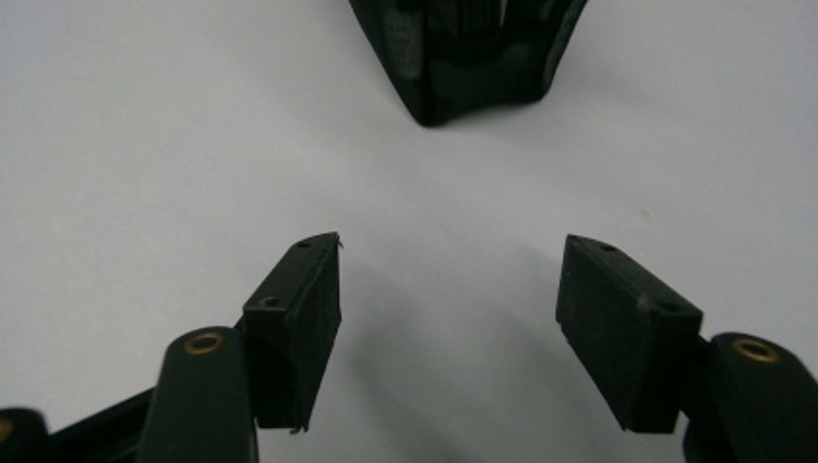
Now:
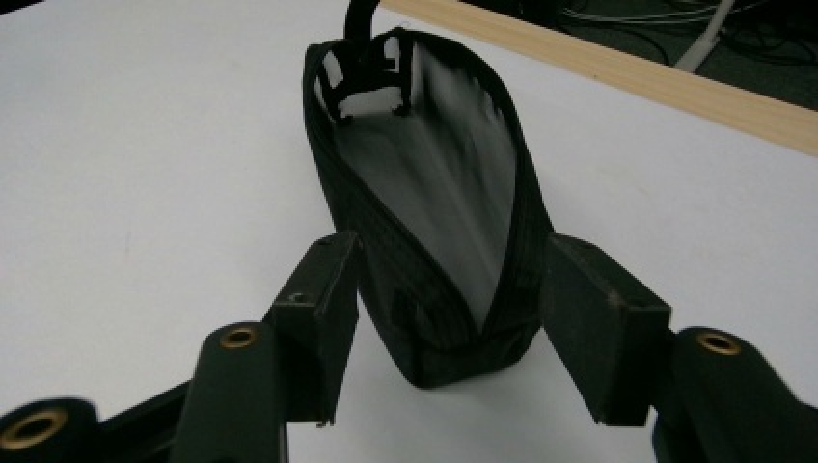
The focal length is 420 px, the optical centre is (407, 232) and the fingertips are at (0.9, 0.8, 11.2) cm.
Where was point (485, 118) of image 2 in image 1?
out of view
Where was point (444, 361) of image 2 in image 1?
[456, 71]
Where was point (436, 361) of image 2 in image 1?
[449, 80]
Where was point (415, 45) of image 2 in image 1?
out of view
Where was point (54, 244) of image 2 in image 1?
out of view
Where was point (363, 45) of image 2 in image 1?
out of view
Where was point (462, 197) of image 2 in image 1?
out of view
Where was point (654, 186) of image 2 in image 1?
out of view
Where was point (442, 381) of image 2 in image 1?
[454, 112]
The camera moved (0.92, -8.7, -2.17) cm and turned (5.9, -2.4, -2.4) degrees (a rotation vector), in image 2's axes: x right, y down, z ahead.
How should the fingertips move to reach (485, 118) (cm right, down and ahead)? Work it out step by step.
Match in image 1: out of view, so can't triangulate
Depth ≈ 21.2 cm
Right of the camera = (x - centre x) × depth / focal length = (485 - 407) × 21.2 / 420 = 3.9 cm
Down from the camera = (y - centre y) × depth / focal length = (118 - 232) × 21.2 / 420 = -5.8 cm
Offset = (right, down, depth) - fingertips = (3.9, -5.8, 21.2) - (0.9, 0.8, 11.2) = (3.0, -6.6, 10.0) cm
Would closing now pinch that exact spot? no
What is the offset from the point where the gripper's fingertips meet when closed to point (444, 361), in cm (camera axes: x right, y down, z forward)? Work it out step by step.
Match in image 1: (456, 71)
Lens distortion: small
With the camera's turn undone = (456, 71) rotated by (-5.9, 2.4, 2.4) degrees = (478, 121)
Disparity in y = 121 - 361 = -240 px
Pixels from centre = 121 - 232 = -111 px
Depth = (focal length × move down - pixels from centre × move ahead) / disparity = (420 × (-8.7) - (-111) × (-2.17)) / (-240) = (-3654 - 240.87) / (-240) = -3894.87 / (-240) = 16.2 cm
Right of the camera = (x - centre x) × depth / focal length = (444 - 407) × 16.2 / 420 = 1.4 cm
Down from the camera = (y - centre y) × depth / focal length = (361 - 232) × 16.2 / 420 = 5.0 cm
Offset = (right, down, depth) - fingertips = (1.4, 5.0, 16.2) - (0.9, 0.8, 11.2) = (0.5, 4.2, 5.0) cm
Would closing now pinch that exact spot? no
